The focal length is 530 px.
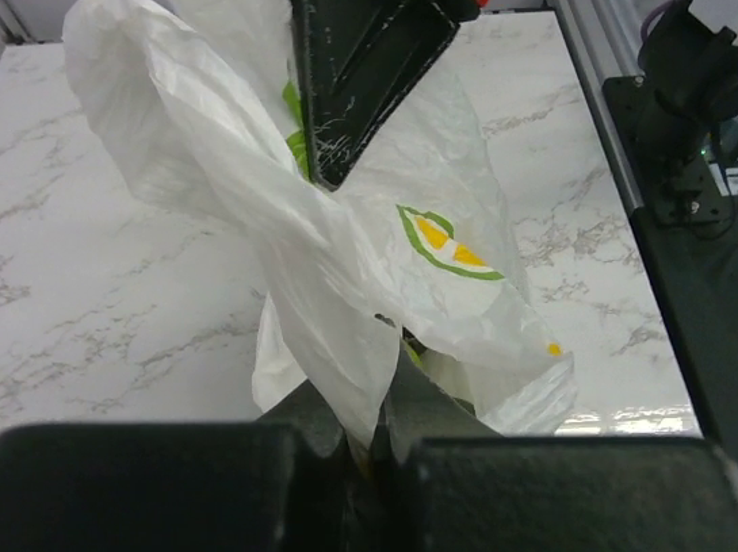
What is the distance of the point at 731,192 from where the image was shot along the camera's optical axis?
504 millimetres

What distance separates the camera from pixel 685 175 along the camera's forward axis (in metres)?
0.500

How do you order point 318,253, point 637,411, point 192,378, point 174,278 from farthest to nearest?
point 174,278, point 192,378, point 637,411, point 318,253

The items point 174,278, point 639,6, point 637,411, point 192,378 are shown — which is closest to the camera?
point 637,411

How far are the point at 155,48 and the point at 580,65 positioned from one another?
0.629m

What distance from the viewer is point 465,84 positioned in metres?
0.600

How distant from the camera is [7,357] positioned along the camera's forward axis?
0.461m

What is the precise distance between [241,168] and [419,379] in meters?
0.052

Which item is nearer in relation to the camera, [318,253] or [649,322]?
[318,253]

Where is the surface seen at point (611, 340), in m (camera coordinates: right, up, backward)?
(0.203, -0.054, -0.441)

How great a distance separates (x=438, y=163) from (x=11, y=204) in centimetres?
50.6

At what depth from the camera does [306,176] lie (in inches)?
8.26

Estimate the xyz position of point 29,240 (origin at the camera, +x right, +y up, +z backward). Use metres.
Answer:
(-0.335, 0.035, -0.522)

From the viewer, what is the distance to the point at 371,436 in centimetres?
8.3

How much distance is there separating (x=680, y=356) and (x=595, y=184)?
0.183m

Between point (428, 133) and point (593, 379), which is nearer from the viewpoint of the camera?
point (428, 133)

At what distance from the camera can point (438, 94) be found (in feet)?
0.794

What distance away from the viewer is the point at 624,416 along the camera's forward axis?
0.410 m

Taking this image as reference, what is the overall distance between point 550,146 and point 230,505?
0.573m

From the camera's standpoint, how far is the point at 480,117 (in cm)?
57.3

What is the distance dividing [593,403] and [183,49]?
1.357ft

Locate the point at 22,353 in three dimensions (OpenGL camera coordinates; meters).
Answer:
(-0.301, -0.068, -0.461)

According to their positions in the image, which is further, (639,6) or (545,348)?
(639,6)
